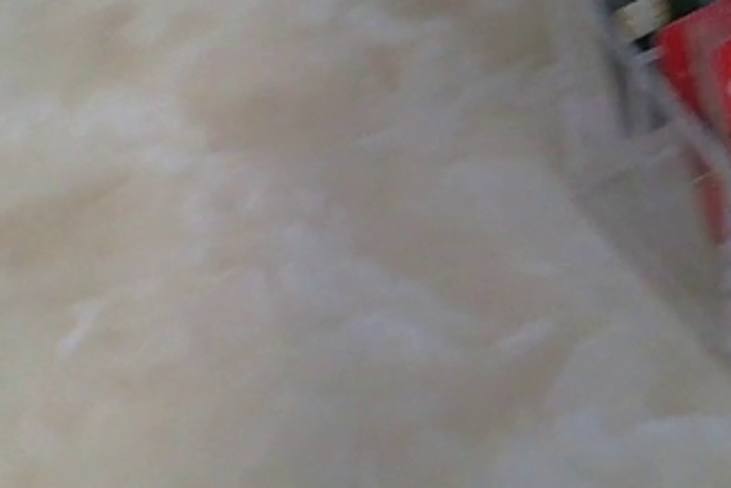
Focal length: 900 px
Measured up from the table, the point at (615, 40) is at 5.8 centimeters.
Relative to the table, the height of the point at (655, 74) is 5.5 centimeters.
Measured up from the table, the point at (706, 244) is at 2.0 centimeters.
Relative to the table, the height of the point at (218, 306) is 0.0 centimeters.
